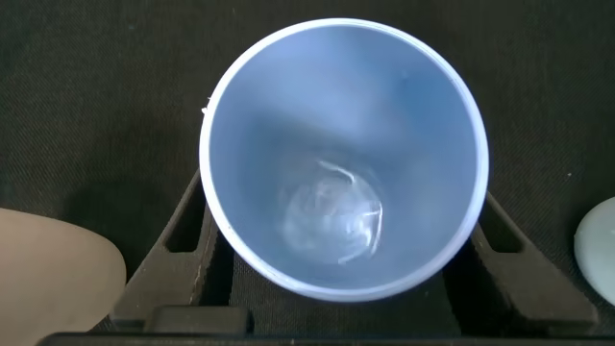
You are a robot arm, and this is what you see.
1. Checking: how far is point (x=135, y=307) from my camera right now?
A) 6.7cm
B) 3.1cm
C) 4.6cm
A
2. What's the z-distance of point (x=82, y=45) from the camera?
A) 48.6cm
B) 70.9cm
C) 33.3cm
D) 22.8cm
D
3. Find the distance between point (x=135, y=307) and point (x=79, y=18).
A) 25.9cm
B) 17.9cm
A
4. nearer the camera? point (x=79, y=18) or point (x=86, y=301)
A) point (x=86, y=301)
B) point (x=79, y=18)
A
5. closer to camera: point (x=574, y=258) or point (x=479, y=64)?
A) point (x=479, y=64)
B) point (x=574, y=258)
B
6. If I'm looking through this camera, how far away is point (x=64, y=122)?
A) 21.5cm
B) 99.5cm
C) 46.2cm
A
